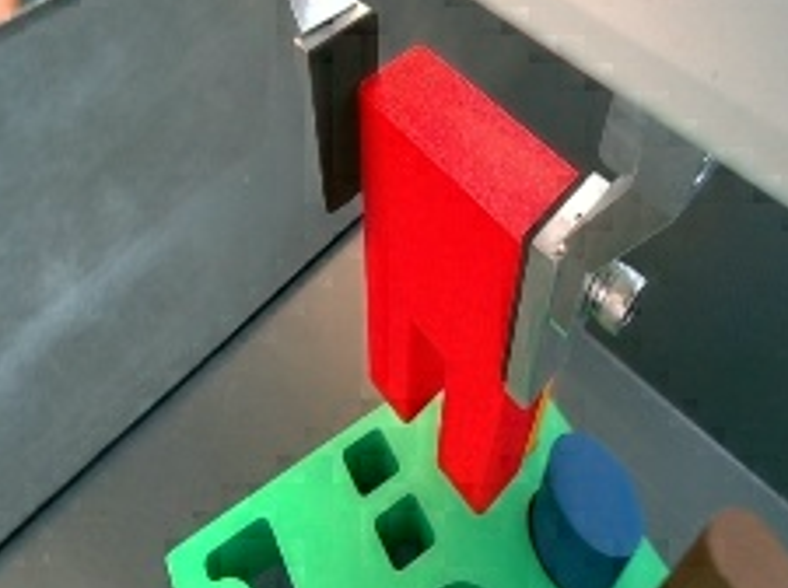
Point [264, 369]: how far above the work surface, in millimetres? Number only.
0
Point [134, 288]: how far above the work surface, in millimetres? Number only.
46
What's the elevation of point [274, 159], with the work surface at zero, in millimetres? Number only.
50
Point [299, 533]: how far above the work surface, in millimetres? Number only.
49
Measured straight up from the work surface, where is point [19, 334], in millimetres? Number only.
60
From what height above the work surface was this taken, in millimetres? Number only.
336
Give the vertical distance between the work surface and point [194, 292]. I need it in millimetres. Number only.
30
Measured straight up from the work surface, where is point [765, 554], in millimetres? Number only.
149
